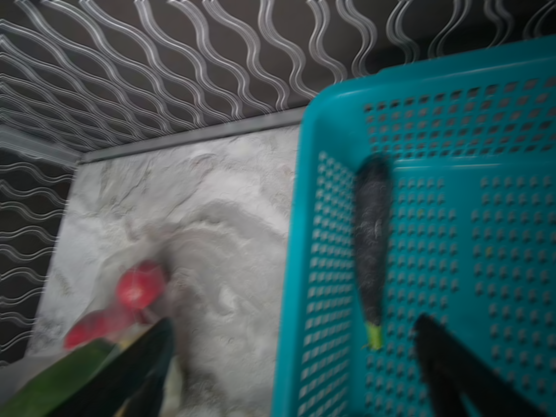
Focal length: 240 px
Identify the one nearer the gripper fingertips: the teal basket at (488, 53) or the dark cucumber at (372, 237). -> dark cucumber
